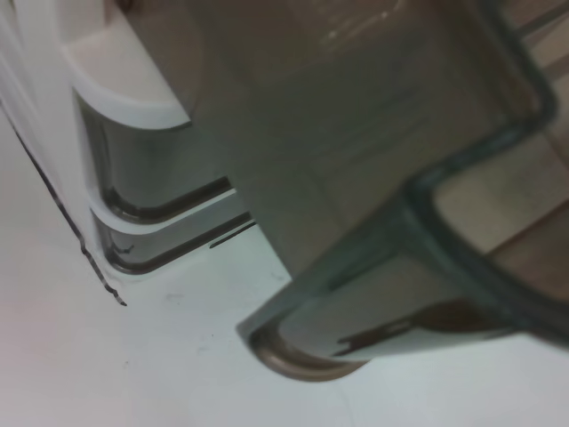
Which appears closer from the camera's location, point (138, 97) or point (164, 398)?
point (138, 97)

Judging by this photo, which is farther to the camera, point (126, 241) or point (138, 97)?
point (126, 241)

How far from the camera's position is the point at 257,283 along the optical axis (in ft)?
1.065

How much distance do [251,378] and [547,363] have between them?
186mm

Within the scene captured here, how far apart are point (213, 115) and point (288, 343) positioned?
4.9 centimetres

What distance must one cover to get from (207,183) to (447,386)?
0.209 m

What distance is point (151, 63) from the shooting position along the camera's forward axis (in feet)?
0.416

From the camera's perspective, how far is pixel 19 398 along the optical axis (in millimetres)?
294

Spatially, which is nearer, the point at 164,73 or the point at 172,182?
the point at 164,73

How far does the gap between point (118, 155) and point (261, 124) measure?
87mm

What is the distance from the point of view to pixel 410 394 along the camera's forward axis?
1.075ft

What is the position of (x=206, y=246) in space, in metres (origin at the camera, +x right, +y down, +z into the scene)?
(-0.046, 0.016, 0.324)

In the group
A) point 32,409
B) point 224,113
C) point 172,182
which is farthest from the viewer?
point 32,409

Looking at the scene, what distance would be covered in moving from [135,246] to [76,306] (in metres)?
0.062

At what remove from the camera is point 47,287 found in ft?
1.007

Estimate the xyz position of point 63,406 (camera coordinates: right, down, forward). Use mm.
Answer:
(-119, 101, 297)

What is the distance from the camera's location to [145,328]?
0.311 m

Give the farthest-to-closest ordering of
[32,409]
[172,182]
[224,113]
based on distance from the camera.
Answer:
[32,409] > [172,182] > [224,113]

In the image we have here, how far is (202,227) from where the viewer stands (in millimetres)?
288

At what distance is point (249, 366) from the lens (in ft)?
1.036

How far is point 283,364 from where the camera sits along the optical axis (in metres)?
0.108

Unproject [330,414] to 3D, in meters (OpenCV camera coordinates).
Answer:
(0.027, 0.113, 0.318)

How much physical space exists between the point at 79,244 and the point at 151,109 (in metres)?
0.211
